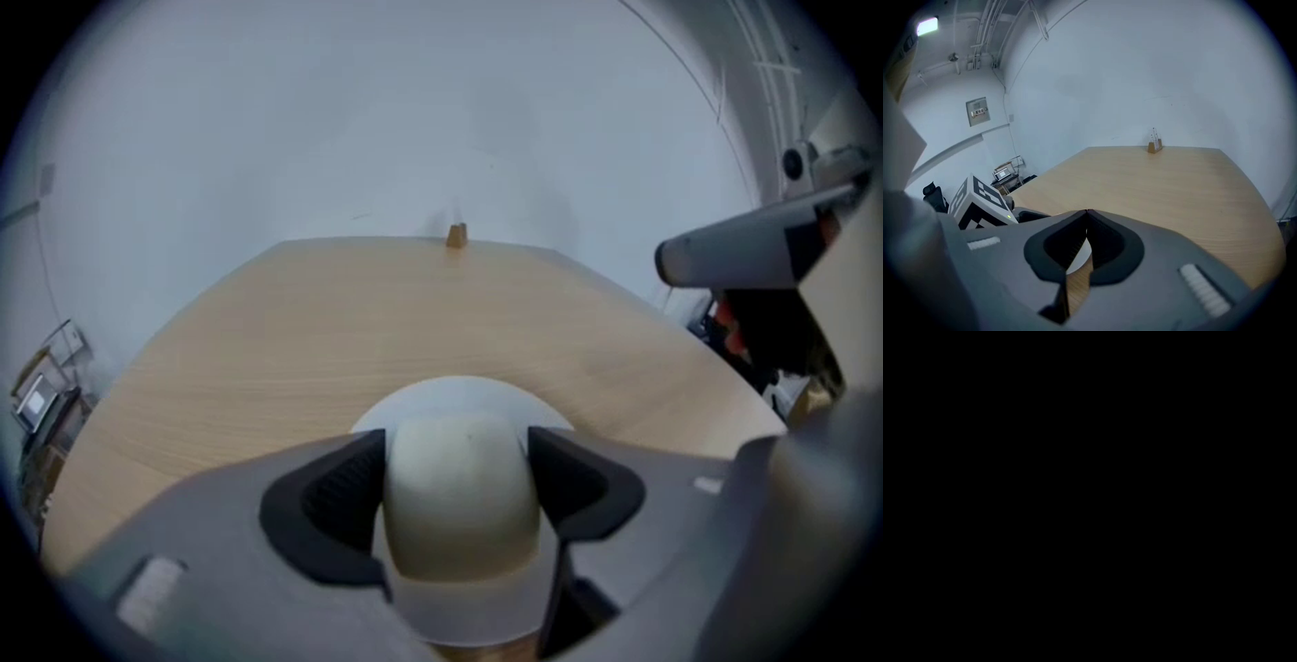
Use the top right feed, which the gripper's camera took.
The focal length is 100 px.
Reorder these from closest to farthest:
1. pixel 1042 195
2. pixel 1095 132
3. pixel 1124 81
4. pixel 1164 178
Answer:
pixel 1164 178
pixel 1042 195
pixel 1124 81
pixel 1095 132

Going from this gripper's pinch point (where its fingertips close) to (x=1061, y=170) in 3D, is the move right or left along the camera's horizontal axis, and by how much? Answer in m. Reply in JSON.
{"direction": "left", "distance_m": 0.152}

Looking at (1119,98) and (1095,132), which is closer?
(1119,98)

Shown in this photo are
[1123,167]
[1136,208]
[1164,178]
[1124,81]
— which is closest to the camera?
[1136,208]

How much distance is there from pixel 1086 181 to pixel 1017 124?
1.907 meters

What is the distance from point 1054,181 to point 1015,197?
0.208m

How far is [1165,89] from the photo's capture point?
1.176 feet

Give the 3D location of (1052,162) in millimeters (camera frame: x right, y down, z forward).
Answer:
(-519, -13, 1318)

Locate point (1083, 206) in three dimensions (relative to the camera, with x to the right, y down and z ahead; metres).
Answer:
(-0.017, 0.124, 0.267)

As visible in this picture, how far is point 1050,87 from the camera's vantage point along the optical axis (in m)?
0.768

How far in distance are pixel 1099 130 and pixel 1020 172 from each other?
2.013 metres

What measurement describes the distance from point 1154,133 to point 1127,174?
1.034 feet

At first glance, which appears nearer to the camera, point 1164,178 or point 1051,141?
point 1164,178

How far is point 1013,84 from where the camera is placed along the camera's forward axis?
1118 millimetres

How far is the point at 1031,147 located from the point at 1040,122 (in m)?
0.631

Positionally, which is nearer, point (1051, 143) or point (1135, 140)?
point (1135, 140)

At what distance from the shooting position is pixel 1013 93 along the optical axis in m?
1.216

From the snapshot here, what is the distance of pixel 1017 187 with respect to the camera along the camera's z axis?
67.91 inches

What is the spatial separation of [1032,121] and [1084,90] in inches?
36.79

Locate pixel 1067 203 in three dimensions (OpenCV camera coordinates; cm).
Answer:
(-6.8, 12.7, 29.3)

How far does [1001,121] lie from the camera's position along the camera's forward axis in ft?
4.831

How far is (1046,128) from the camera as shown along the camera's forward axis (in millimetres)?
1064

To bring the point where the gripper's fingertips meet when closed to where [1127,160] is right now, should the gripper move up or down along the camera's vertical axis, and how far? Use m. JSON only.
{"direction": "up", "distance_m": 0.070}

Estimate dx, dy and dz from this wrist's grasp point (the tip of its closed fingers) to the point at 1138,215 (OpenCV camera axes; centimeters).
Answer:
(12.0, 6.8, 9.0)

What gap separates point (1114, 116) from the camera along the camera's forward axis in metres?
0.599

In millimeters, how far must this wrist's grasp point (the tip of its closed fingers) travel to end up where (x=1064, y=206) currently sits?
206

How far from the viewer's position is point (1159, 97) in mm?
397
